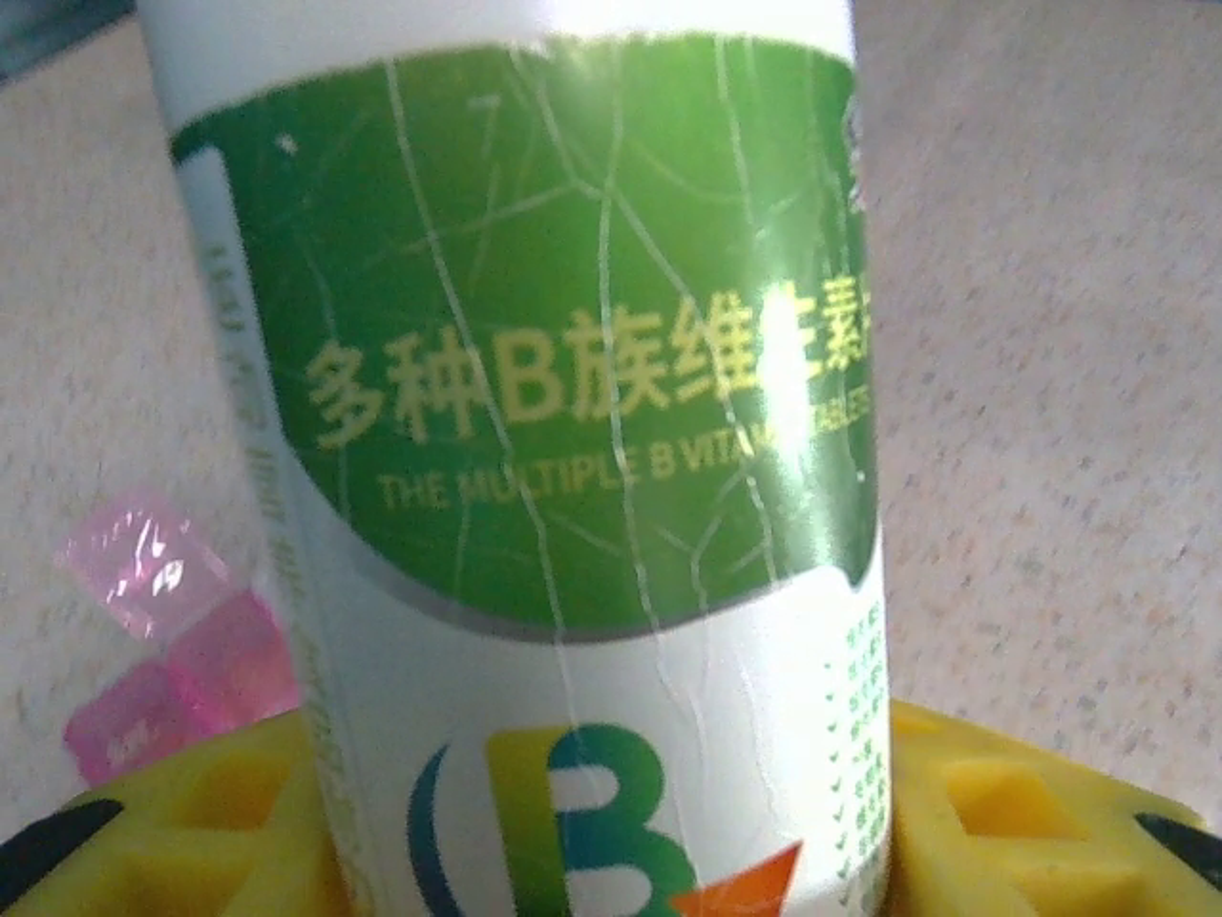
[request] Tell me how wide the shiny green label is. [mm] Number only.
[reply] 38
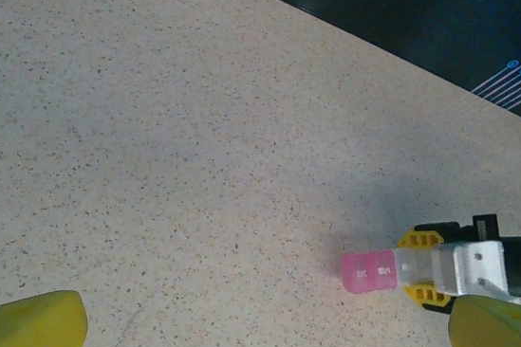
[request] Tell me how wide the pink lid is. [mm] Number only.
[reply] 55
